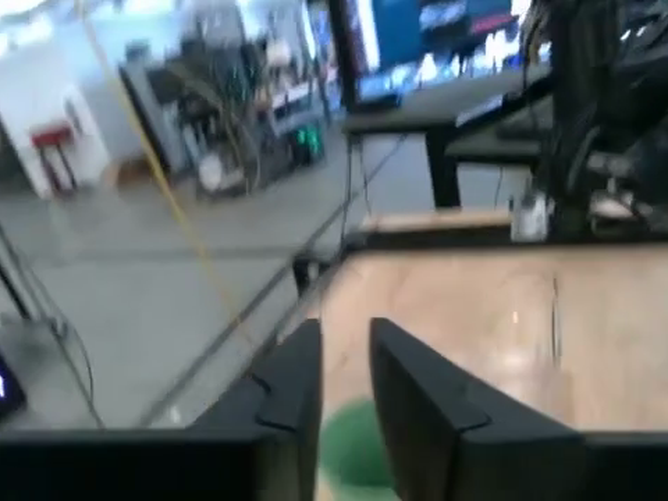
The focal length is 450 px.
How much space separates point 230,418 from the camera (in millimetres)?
61

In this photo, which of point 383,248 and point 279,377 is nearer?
point 279,377

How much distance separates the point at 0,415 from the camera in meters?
2.00

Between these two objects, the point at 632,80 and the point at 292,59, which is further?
the point at 292,59

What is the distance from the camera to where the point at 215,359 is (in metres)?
2.14

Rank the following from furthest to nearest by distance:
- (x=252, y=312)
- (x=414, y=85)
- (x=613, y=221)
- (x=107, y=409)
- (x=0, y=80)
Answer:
(x=0, y=80)
(x=252, y=312)
(x=107, y=409)
(x=414, y=85)
(x=613, y=221)

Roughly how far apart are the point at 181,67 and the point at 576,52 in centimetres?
457.9

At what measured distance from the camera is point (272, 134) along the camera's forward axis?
16.671 ft

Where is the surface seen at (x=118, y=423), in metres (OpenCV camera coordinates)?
(-0.918, 0.740, 1.842)

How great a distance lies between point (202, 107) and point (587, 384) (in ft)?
15.82

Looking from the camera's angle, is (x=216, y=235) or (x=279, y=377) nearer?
(x=279, y=377)

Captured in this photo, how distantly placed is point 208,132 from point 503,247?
4.62m

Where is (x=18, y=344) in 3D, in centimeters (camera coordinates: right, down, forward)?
(-188.7, 56.2, 253.7)

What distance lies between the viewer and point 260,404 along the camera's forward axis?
6.4 cm

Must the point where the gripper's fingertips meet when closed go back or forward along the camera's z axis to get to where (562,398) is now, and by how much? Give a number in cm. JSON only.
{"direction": "forward", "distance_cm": 34.2}

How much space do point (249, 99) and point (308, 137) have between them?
78.0 cm

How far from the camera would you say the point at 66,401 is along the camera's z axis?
205.6 centimetres

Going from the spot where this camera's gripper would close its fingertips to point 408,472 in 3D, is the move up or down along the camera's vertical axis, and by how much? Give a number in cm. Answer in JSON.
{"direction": "down", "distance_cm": 1.8}

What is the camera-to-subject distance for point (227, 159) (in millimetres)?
4974

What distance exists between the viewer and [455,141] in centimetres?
117.6

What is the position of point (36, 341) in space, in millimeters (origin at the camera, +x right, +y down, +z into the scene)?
(-1885, 578, 2700)

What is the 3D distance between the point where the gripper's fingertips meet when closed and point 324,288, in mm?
644

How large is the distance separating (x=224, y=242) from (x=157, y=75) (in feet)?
6.80

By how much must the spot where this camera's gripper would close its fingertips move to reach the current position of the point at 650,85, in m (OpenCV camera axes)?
(0.298, -0.177, 0.341)

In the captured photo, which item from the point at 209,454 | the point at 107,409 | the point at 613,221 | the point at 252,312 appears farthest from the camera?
the point at 252,312

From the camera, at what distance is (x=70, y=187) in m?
5.02

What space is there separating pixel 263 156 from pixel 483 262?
4.55 metres
